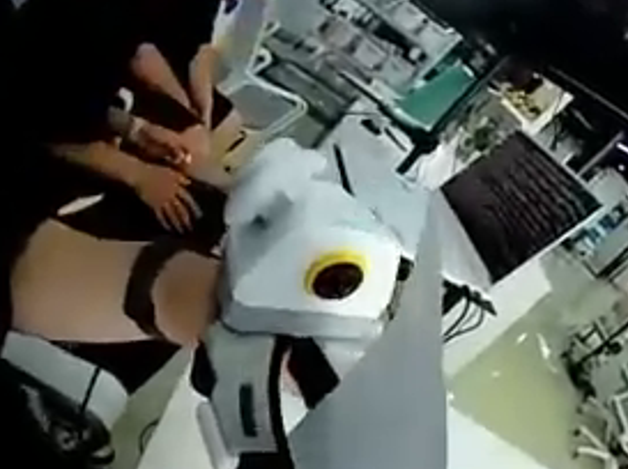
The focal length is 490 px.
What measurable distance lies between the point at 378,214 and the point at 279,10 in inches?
155.93

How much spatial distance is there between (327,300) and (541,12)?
95.2 cm

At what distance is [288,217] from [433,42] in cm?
484.1

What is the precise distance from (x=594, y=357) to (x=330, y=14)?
4.224 m

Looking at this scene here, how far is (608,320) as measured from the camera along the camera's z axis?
4173mm

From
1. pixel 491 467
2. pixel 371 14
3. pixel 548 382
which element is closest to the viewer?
pixel 491 467

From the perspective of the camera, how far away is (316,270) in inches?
7.77

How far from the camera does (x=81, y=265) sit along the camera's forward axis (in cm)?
32.2

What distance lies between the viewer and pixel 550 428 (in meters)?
2.828

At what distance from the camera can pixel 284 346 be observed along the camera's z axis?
0.222 meters

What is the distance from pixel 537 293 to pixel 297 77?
3288mm

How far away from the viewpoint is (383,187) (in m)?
0.846

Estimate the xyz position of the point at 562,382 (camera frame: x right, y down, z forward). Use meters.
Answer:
(2.129, 1.220, 3.621)

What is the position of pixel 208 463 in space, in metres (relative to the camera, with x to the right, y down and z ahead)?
(-0.101, 0.195, 0.389)

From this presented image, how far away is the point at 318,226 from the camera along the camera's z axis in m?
0.192

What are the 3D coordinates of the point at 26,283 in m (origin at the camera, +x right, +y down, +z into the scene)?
(-0.215, 0.021, 0.315)

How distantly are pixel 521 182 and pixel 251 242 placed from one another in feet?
2.437

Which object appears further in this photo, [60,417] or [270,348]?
[60,417]

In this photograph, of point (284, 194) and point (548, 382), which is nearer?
point (284, 194)

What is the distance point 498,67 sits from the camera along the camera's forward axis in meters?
1.465

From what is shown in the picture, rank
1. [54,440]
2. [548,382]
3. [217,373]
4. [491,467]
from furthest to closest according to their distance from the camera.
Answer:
[548,382] → [491,467] → [54,440] → [217,373]

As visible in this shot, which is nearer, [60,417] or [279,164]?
[279,164]

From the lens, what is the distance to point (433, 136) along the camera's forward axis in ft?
5.091
